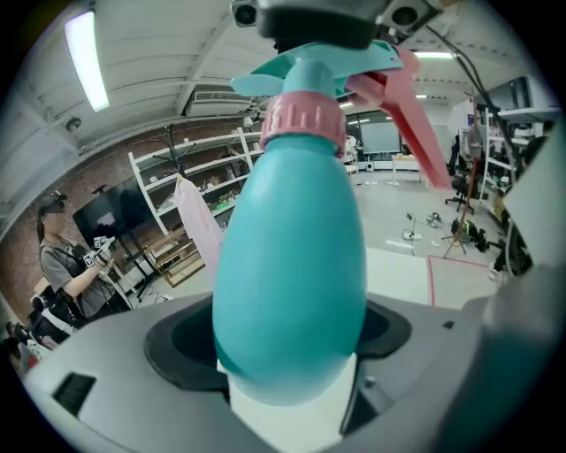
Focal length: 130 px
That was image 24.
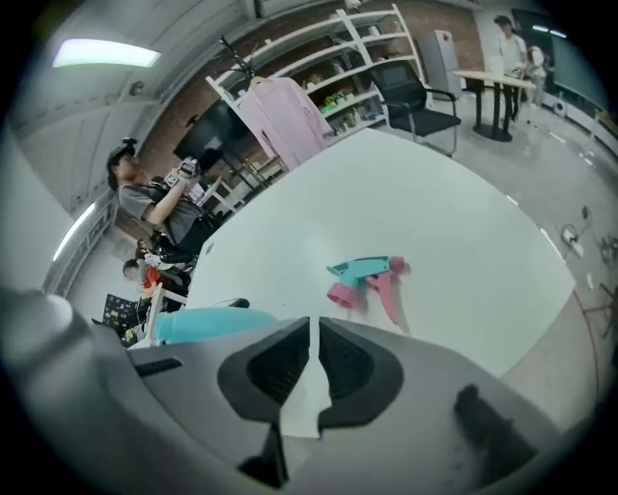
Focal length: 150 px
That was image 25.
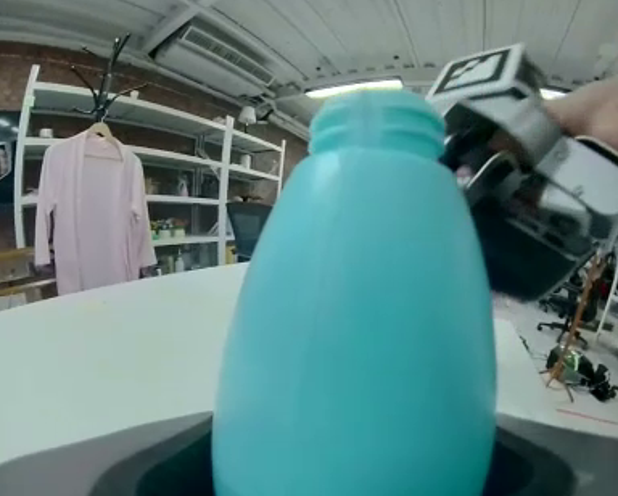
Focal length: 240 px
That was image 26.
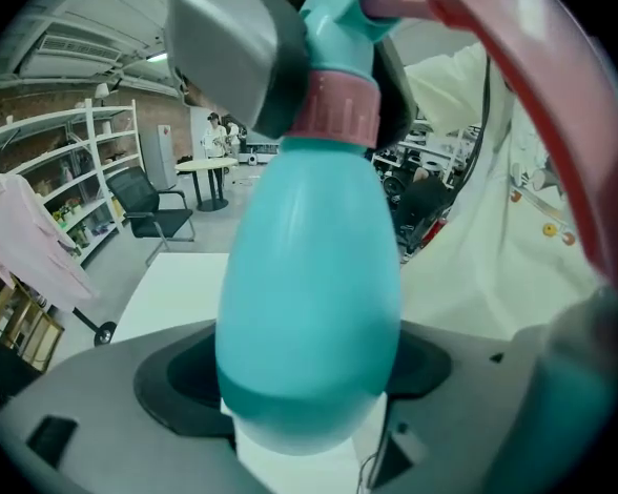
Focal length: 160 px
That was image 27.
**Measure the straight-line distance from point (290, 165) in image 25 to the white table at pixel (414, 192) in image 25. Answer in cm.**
roughly 127 centimeters

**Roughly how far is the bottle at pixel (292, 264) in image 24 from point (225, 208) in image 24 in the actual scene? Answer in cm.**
roughly 280 centimeters

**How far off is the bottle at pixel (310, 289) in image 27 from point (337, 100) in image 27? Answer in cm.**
roughly 8 centimeters

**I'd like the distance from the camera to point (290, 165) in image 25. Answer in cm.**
roughly 120 centimeters

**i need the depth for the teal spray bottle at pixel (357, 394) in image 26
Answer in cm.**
roughly 5 centimeters

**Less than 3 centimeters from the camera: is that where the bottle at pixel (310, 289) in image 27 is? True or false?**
false

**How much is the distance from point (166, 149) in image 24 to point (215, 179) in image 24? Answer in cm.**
roughly 107 centimeters

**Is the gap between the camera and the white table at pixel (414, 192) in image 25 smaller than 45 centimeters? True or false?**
true

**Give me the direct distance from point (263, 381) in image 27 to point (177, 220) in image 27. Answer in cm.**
roughly 179 centimeters

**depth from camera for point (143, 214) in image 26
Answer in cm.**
roughly 117 centimeters

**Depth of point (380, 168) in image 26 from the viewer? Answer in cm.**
roughly 7 centimeters

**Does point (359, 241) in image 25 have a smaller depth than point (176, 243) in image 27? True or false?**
true

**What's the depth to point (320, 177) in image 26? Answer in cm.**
roughly 7 centimeters

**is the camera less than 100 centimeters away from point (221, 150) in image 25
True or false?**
false

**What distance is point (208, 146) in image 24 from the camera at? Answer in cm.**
roughly 234 centimeters

